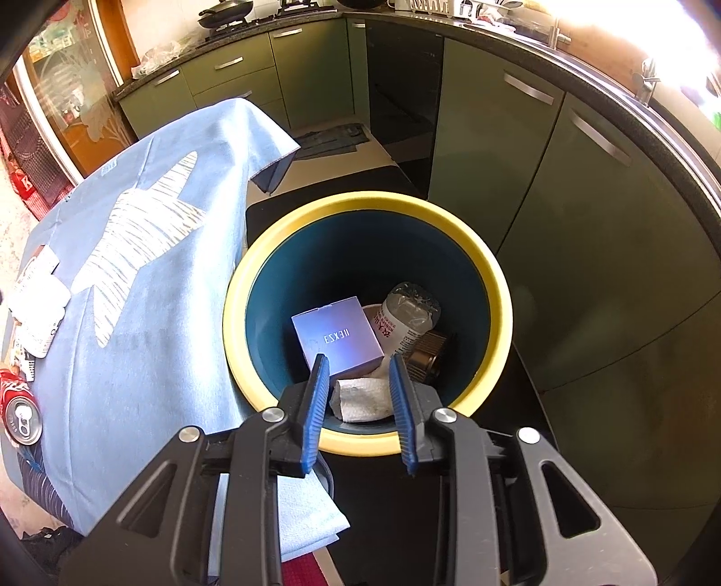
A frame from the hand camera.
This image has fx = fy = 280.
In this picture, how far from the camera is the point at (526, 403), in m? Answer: 0.683
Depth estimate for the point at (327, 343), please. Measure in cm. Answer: 27.4
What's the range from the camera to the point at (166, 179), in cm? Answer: 24.1
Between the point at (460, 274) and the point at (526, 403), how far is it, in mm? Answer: 693
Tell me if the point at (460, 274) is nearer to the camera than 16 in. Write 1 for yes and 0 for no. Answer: 1
